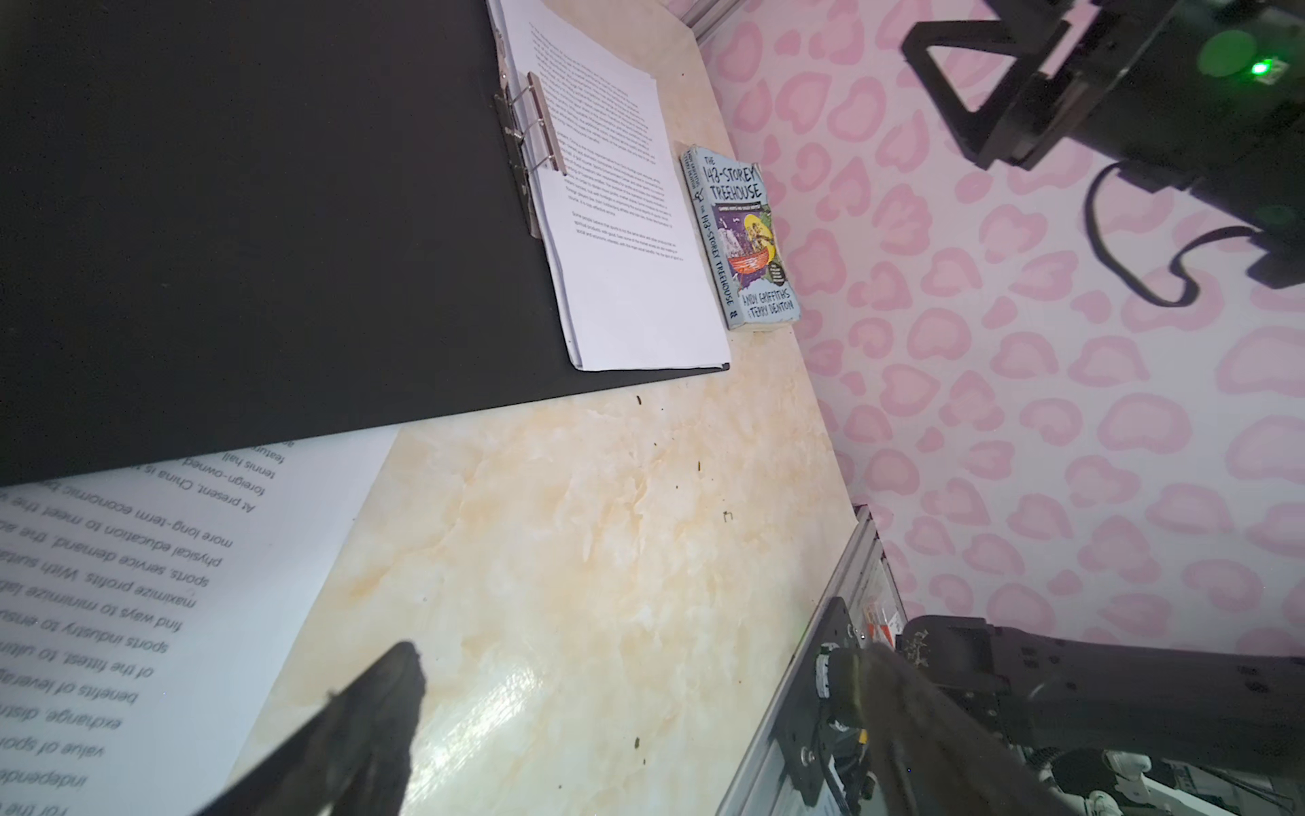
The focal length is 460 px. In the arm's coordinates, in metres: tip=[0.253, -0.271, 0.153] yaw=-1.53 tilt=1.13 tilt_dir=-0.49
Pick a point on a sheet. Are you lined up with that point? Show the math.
Sheet: pixel (165, 568)
Going straight down, the gripper lands at: (366, 655)
Error right in the image ≈ -0.067 m
Error up in the image ≈ 0.026 m
Image right, in the arm's axes = (cos(yaw), sin(yaw)) = (cos(-1.53), sin(-1.53)) = (0.041, -0.999)
Image up, in the arm's axes = (-sin(yaw), cos(yaw)) = (0.999, 0.041)
Move = error right * image right + error up * image up = -0.067 * (0.041, -0.999) + 0.026 * (0.999, 0.041) = (0.023, 0.068) m
New position = tip + move = (0.253, -0.271) + (0.023, 0.068) = (0.276, -0.203) m
Length of the move = sqrt(0.023^2 + 0.068^2) = 0.072 m
Lined up (within 0.02 m)? 0.072 >= 0.02, so no
